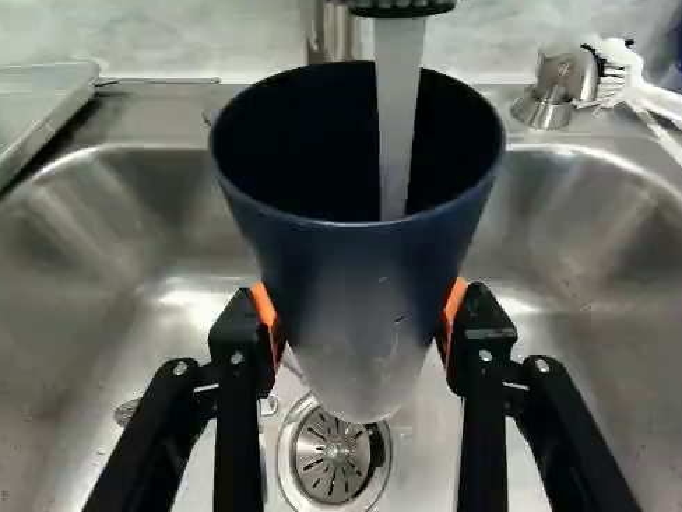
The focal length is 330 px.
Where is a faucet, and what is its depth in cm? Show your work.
Pixel: (566, 66)
Endpoints: (541, 127), (580, 47)
Span in pixels = √((580 − 541)² + (127 − 47)²) = 89 px
Real span ≈ 7.1 cm
Distance from the camera = focal length × real span / span in pixels = 330 × 7.1 / 89 = 26.3 cm
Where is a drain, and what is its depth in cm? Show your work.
Pixel: (334, 463)
Endpoints: (277, 445), (383, 485)
Span in pixels = √((383 − 277)² + (485 − 445)²) = 113 px
Real span ≈ 11.0 cm
Distance from the camera = focal length × real span / span in pixels = 330 × 11.0 / 113 = 32.1 cm
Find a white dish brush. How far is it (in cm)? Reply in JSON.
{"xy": [622, 83], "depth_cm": 30.5}
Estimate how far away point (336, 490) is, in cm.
31.2
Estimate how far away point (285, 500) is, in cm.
30.6
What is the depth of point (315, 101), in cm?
12.2
